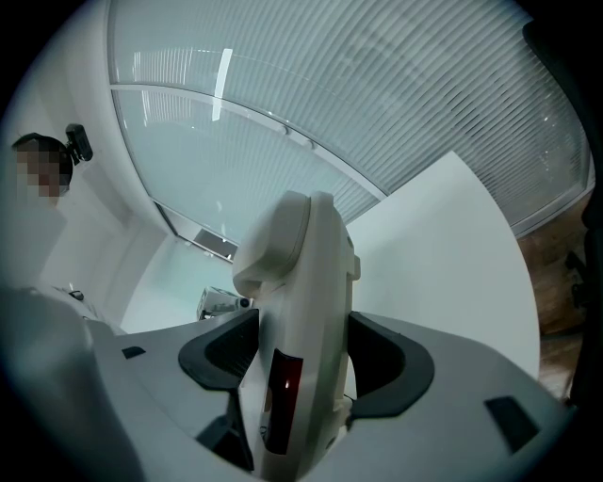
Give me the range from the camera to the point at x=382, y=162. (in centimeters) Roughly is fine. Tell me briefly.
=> Looking through the camera, the point at x=382, y=162 is about 39 centimeters away.
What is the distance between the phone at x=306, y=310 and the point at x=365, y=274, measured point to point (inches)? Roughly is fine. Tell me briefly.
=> Straight-line distance, the phone at x=306, y=310 to the point at x=365, y=274: 15 inches.
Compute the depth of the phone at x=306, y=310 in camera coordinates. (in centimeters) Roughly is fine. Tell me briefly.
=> The phone at x=306, y=310 sits 7 centimeters from the camera.
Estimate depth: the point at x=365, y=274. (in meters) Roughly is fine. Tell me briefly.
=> Looking through the camera, the point at x=365, y=274 is about 0.39 meters away.
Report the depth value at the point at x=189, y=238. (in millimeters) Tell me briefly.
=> Along the camera's viewing axis, the point at x=189, y=238 is 1775 millimeters out.
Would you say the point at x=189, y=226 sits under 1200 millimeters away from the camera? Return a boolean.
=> False
